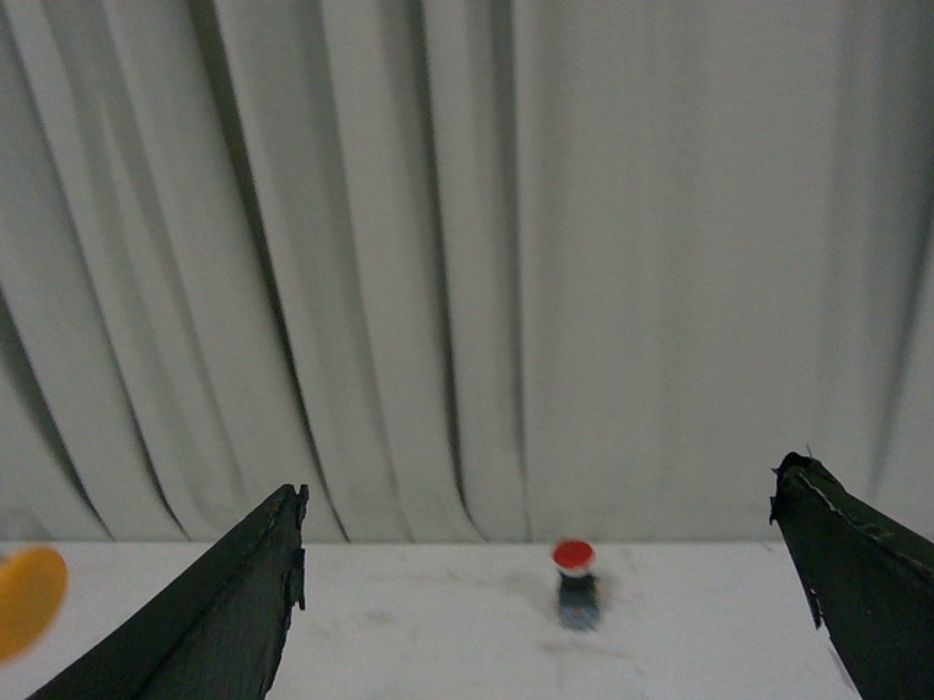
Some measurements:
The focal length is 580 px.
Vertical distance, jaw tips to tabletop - 36.2 centimeters
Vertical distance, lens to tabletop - 41.5 centimeters
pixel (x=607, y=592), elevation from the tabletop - 0.0 centimeters
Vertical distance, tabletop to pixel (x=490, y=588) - 0.0 centimeters
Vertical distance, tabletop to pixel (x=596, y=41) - 49.7 centimeters
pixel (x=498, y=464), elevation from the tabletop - 11.5 centimeters
